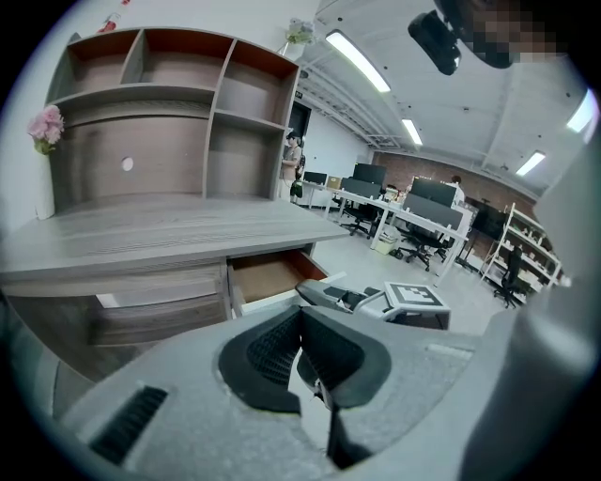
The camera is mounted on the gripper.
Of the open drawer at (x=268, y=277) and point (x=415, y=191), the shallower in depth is the open drawer at (x=268, y=277).
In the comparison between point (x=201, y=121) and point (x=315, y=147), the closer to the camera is point (x=201, y=121).
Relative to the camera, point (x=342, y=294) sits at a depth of 158 millimeters.
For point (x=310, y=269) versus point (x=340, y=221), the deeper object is point (x=340, y=221).
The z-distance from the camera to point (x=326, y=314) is 90 millimeters.
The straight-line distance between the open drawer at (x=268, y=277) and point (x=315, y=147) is 4088 millimeters.
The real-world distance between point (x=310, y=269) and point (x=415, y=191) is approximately 2220 millimeters.
